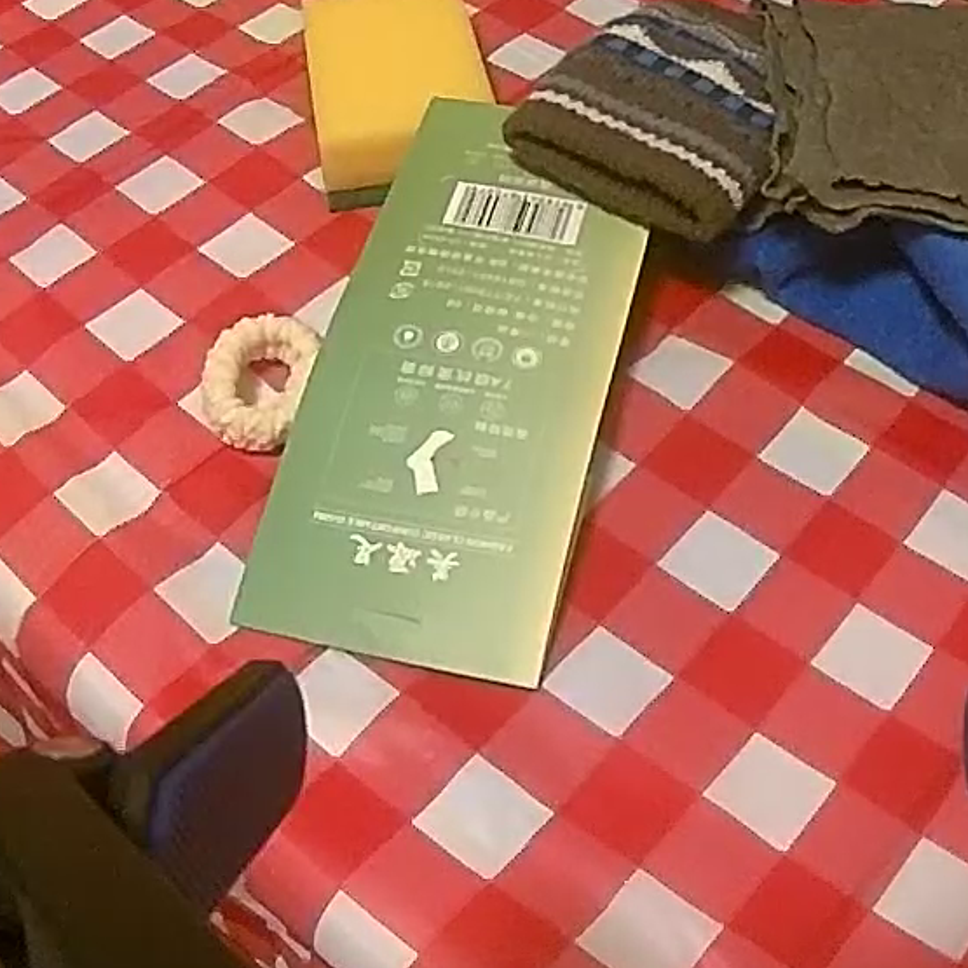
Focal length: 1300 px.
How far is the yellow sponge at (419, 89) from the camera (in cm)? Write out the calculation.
Real size ≈ 7.1 cm
Edge pixels: (307, 107), (488, 79)
Size in pixels = √((488 - 307)² + (107 - 79)²) = 183 px
Distance from the camera = focal length · real size / size in pixels = 1300 · 7.1 / 183 = 50.4 cm
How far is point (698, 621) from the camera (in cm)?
37.5
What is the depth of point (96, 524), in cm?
38.2
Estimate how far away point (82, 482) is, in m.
0.39
